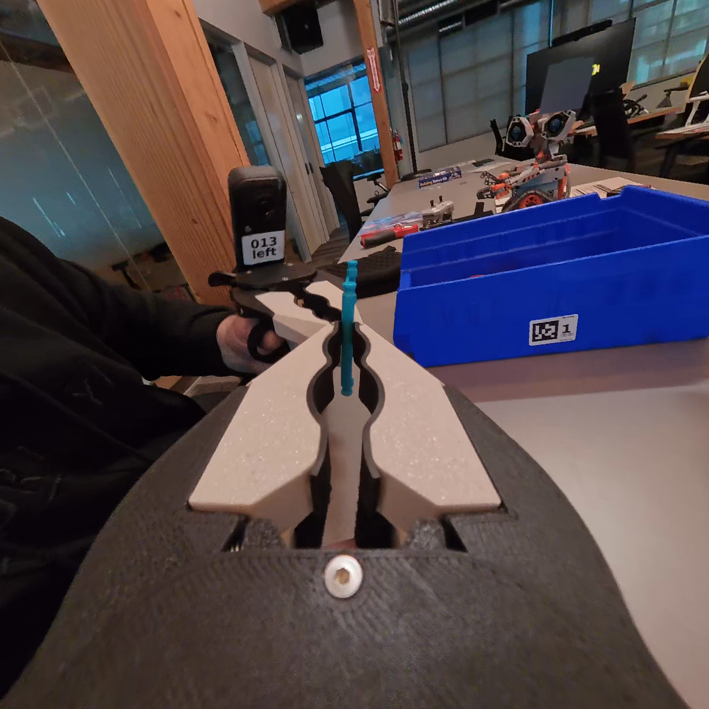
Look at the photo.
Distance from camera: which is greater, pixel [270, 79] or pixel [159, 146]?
pixel [270, 79]

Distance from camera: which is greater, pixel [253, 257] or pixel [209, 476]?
pixel [253, 257]

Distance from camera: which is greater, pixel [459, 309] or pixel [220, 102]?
pixel [220, 102]

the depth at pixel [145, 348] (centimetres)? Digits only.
38.4

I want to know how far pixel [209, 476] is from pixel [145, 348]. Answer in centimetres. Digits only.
38.9

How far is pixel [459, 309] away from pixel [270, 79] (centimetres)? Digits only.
538.1

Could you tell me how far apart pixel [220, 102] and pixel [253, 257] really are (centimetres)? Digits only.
56.4

